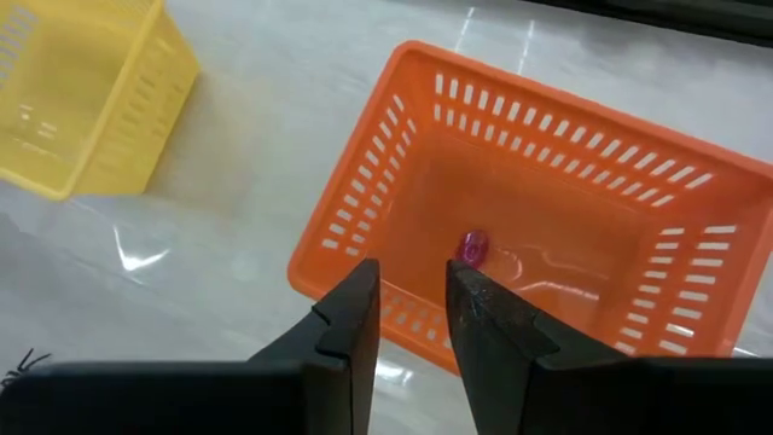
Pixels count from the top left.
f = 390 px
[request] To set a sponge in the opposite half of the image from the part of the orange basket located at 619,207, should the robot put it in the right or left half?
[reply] Left
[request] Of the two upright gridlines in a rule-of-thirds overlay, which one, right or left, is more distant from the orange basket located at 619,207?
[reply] Left
